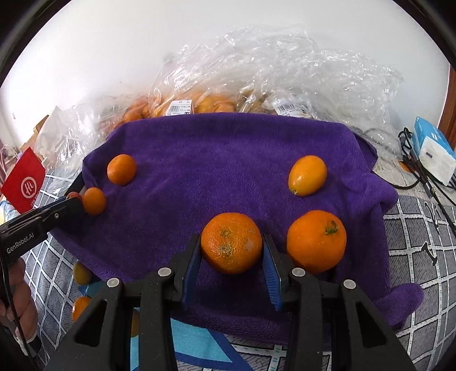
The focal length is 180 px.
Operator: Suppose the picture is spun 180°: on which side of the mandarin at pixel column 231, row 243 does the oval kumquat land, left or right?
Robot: left
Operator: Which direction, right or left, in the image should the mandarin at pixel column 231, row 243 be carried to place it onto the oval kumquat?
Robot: right
